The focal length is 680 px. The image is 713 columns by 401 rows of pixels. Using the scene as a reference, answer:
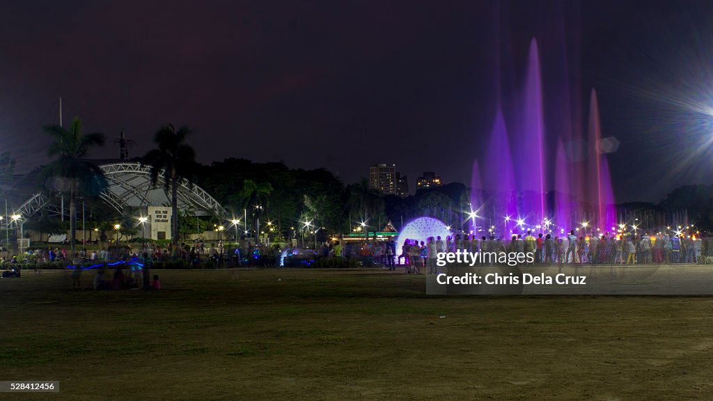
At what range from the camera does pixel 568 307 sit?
1614cm

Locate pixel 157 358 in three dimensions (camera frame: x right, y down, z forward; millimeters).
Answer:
(-3022, 2389, 10305)

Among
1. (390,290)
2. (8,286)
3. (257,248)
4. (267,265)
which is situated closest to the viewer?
(390,290)

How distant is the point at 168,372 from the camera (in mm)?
9164

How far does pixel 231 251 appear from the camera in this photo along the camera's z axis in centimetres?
4481

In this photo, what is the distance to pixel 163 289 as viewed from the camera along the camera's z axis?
24.9 metres

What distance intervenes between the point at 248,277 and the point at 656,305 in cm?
1953

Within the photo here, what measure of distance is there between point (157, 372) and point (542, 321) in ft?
25.9

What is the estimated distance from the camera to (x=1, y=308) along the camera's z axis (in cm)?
1850

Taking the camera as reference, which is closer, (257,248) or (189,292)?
(189,292)

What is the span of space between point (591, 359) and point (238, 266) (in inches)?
1356

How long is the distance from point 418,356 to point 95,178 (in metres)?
46.1

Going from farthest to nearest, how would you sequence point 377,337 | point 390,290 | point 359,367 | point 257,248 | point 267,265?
1. point 257,248
2. point 267,265
3. point 390,290
4. point 377,337
5. point 359,367

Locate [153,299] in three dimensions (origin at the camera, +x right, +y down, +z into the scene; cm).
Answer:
(-611, 299, 2047)

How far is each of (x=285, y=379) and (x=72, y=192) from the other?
46229mm

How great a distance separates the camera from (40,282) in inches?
1178

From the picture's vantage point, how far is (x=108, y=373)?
9203mm

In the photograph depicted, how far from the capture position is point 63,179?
49625mm

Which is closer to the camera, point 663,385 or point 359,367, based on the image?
point 663,385

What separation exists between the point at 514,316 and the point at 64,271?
3207cm

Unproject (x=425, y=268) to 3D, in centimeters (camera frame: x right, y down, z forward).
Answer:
(309, 303, 3036)

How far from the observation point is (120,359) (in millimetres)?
10234
